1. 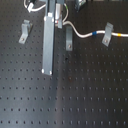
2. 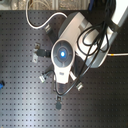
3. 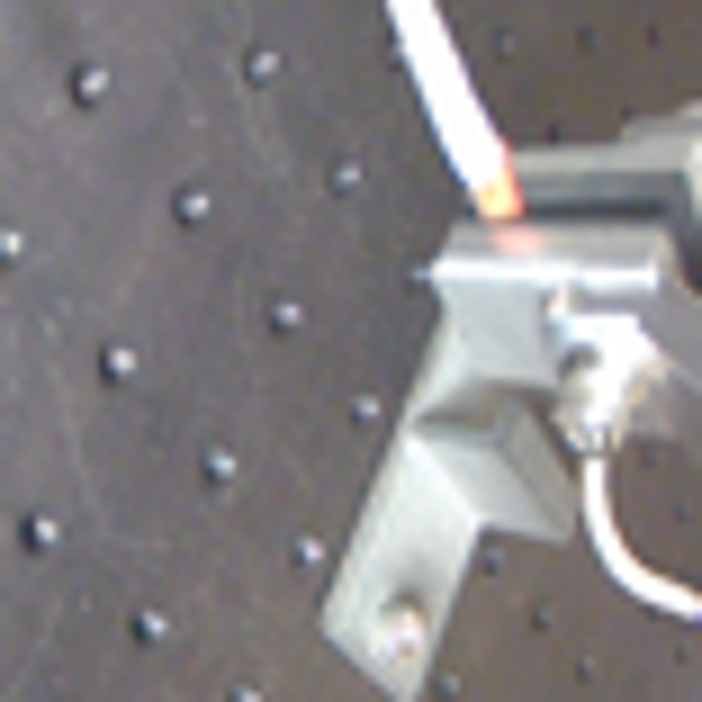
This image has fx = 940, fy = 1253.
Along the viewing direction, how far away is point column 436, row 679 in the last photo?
around 8.0 in
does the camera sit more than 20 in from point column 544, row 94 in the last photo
no
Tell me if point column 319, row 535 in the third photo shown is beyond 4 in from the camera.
yes
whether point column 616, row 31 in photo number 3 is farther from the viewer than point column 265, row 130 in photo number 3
yes
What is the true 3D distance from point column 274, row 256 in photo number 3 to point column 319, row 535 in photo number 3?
around 1.6 in
